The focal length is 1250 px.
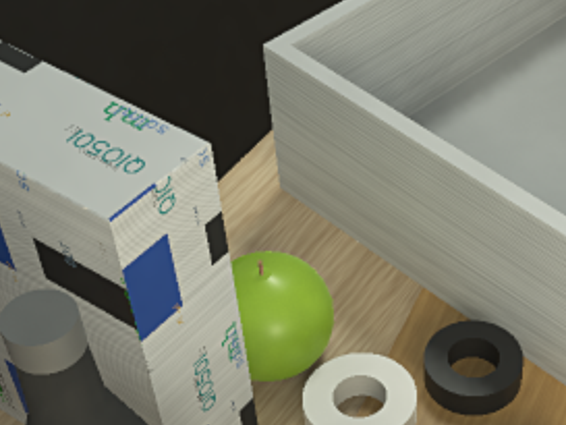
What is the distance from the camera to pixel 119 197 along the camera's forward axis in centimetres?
55.3

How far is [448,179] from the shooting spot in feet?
2.41

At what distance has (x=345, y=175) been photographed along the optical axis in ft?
2.70

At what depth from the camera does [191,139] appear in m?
0.58
